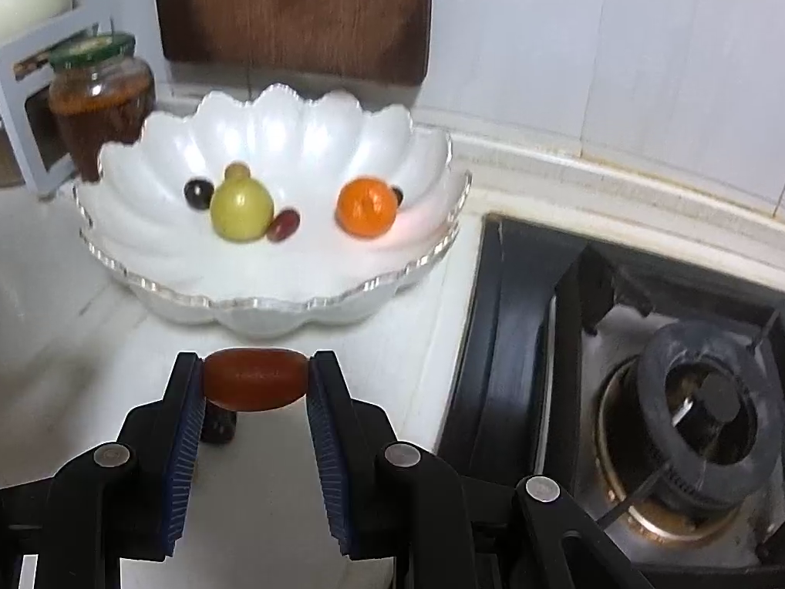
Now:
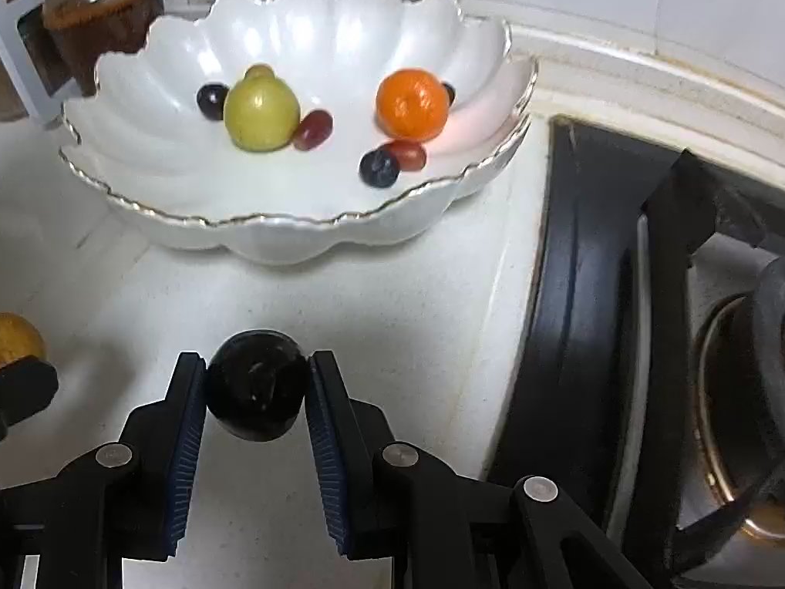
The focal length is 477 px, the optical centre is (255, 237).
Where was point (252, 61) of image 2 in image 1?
[231, 159]
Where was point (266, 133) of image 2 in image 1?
[245, 227]
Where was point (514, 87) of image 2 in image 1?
[451, 195]
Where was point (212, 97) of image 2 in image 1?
[197, 190]
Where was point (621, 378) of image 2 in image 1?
[531, 423]
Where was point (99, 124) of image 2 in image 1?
[104, 209]
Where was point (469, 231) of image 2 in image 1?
[409, 312]
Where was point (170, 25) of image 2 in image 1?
[163, 121]
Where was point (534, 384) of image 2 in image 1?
[459, 429]
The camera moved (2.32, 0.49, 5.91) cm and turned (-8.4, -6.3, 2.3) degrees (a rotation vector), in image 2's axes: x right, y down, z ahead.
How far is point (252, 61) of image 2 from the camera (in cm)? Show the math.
In image 1: (231, 159)
Lens distortion: too large to triangulate
Depth by eye: about 36.7 cm
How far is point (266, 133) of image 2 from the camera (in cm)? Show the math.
In image 1: (245, 227)
Lens distortion: small
With the camera's turn undone = (245, 227) rotated by (8.4, 6.3, -2.3) degrees = (296, 155)
Disparity in x = 296 - 266 = 30 px
Pixels from centre = 296 - 255 = 41 px
Depth = (focal length * move right - pixels from centre * move ahead) / disparity = (477 * 2.32 - 41 * 5.91) / 30 = (1106.64 - 242.31) / 30 = 864.33 / 30 = 28.8 cm
